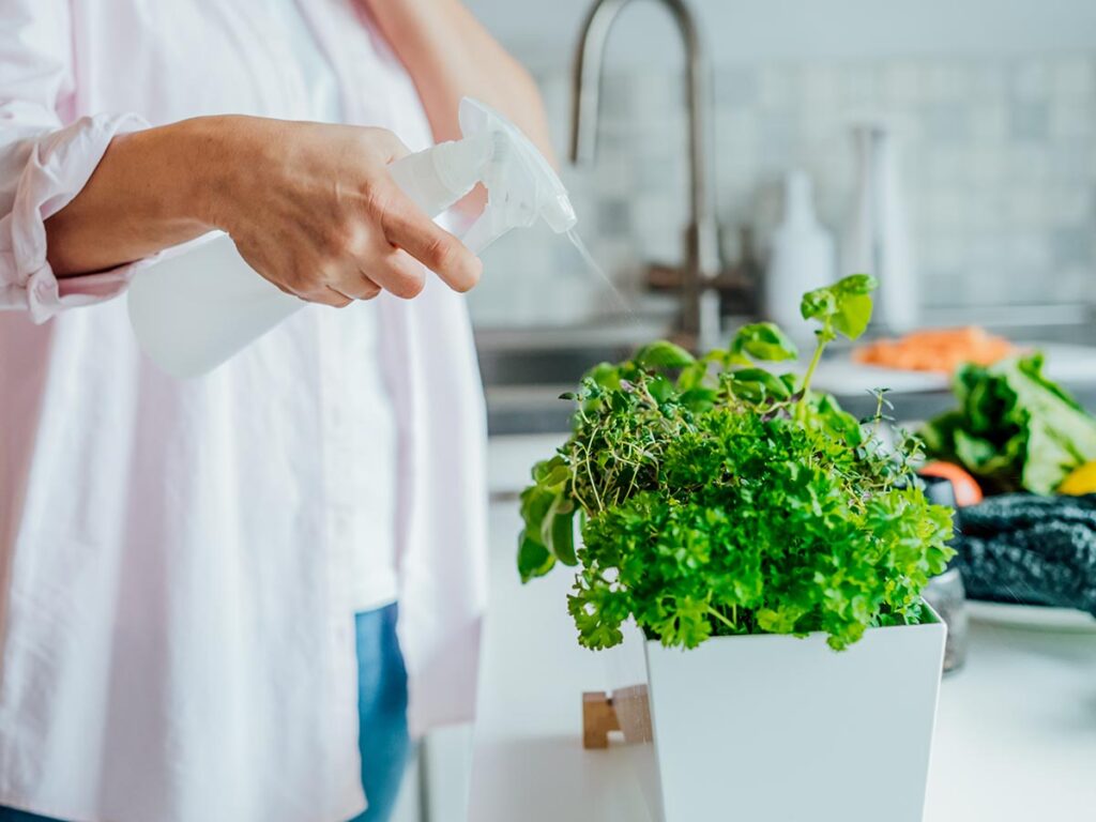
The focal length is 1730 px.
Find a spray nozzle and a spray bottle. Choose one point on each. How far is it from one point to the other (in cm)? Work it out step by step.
Spray nozzle: at (495, 170), depth ≈ 78.3 cm
Spray bottle: at (252, 305), depth ≈ 89.0 cm
Gap across the image ≈ 13.9 cm
Depth gap = 89.0 − 78.3 = 10.7 cm
Distance = √(gap across the image² + depth gap²) = √(13.9² + 10.7²) = 17.5 cm
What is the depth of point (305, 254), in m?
0.79
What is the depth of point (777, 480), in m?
0.74
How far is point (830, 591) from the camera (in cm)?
70.6
